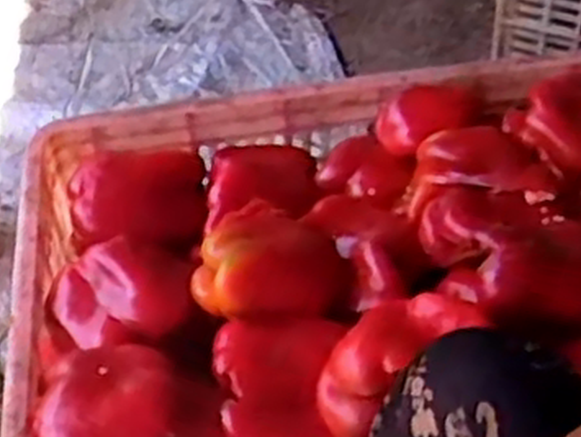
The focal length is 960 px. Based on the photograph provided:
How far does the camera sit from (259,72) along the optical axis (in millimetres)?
1322

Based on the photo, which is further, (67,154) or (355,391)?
(67,154)

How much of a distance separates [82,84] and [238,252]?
75.1cm

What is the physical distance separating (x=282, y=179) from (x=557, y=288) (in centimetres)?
22.8

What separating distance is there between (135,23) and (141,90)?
157 mm

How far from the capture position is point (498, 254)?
64.3 centimetres

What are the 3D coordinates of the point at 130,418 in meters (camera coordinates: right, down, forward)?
(-0.099, 0.123, 0.589)

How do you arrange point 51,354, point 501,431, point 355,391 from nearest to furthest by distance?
point 501,431 < point 355,391 < point 51,354

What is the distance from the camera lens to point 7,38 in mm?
1407

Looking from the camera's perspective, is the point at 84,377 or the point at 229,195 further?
the point at 229,195

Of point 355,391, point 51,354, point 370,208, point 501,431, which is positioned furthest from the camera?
point 370,208

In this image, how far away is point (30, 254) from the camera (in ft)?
2.232

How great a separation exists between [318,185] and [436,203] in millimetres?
111

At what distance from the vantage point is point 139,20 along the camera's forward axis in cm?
141.4

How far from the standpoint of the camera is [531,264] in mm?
644

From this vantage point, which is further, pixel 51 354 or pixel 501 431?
pixel 51 354

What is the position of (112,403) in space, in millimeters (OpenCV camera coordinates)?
(-111, 114, 590)

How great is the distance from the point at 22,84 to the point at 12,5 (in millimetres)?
194

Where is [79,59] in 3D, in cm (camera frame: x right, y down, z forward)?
(-30.4, -22.8, 136.4)

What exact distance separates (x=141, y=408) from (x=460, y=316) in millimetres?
206

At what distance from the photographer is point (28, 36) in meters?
1.410

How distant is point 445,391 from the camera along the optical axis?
17.07 inches

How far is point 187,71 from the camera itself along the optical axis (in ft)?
4.374
